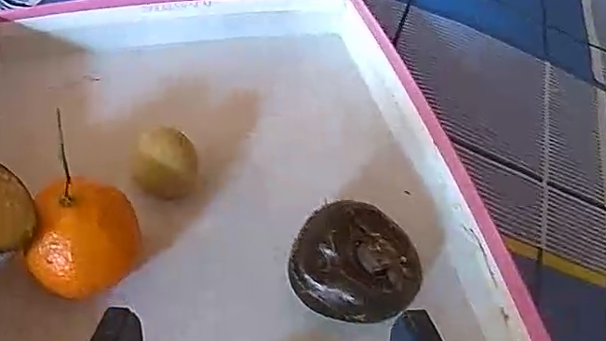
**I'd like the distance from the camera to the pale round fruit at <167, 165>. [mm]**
213 millimetres

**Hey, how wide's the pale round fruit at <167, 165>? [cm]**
2.6 centimetres

